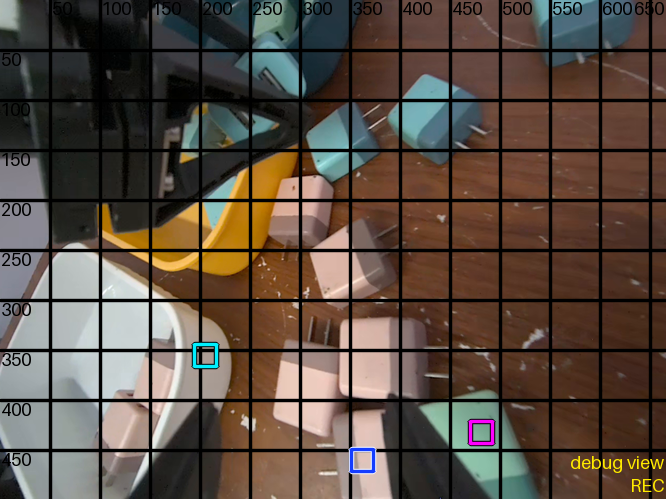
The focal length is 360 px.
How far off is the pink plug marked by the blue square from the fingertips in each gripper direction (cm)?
3.7 right, 10.1 down and 5.2 forward
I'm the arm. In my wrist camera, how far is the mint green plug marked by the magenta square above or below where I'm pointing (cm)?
6.9 down
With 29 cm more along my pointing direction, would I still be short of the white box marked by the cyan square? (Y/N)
N
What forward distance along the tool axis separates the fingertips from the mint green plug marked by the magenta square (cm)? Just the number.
4.5
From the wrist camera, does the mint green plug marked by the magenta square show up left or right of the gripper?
right
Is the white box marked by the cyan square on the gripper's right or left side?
left
